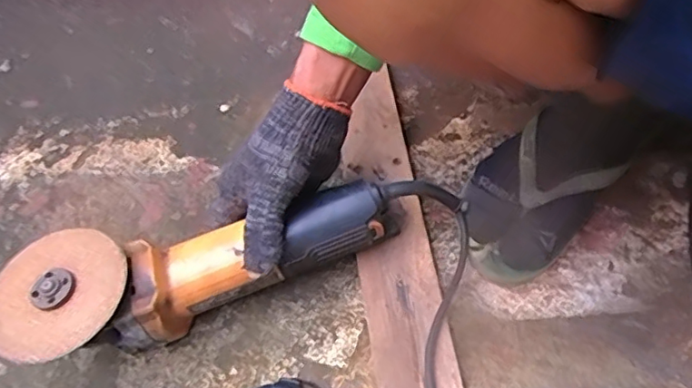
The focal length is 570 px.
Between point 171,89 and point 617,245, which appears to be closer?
point 617,245

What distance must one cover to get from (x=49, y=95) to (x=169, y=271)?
331 mm

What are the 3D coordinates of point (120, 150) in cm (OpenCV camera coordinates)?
(-22.6, -4.5, 60.1)

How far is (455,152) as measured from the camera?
552 mm

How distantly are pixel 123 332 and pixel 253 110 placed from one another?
0.269 metres

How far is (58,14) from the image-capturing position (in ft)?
2.393

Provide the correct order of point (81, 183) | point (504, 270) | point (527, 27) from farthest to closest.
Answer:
point (81, 183), point (504, 270), point (527, 27)

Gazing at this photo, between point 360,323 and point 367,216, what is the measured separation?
0.297 feet

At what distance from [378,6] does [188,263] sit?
0.996 ft

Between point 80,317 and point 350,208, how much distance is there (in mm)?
200

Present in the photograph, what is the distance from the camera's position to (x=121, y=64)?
67.4cm

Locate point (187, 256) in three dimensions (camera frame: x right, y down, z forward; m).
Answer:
(-0.119, 0.047, 0.452)

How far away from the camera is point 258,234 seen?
0.419 m

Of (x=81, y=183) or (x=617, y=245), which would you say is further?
(x=81, y=183)

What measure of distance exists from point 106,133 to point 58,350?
0.280 metres

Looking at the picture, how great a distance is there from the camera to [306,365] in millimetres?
459

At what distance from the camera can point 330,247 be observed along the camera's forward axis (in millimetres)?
449

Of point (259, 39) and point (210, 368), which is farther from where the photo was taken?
point (259, 39)

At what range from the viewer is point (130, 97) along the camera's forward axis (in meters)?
0.642

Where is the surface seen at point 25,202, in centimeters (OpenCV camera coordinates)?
(-30.4, 0.8, 58.0)

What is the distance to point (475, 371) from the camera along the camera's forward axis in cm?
43.8

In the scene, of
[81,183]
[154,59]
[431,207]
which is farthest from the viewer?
[154,59]

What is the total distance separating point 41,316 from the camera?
1.353ft
